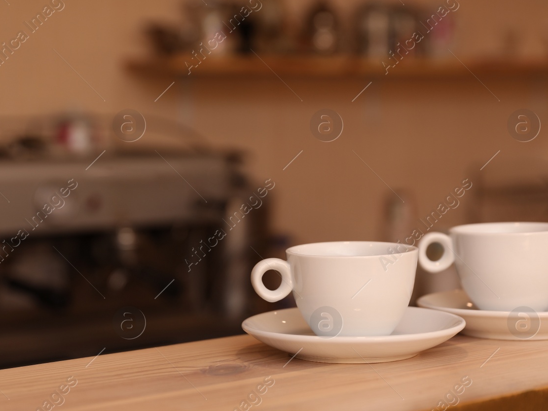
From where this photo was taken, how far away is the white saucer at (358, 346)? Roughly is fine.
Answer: 767 millimeters
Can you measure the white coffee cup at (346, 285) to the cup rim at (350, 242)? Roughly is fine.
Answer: 77 millimeters
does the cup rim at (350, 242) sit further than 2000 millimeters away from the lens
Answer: no
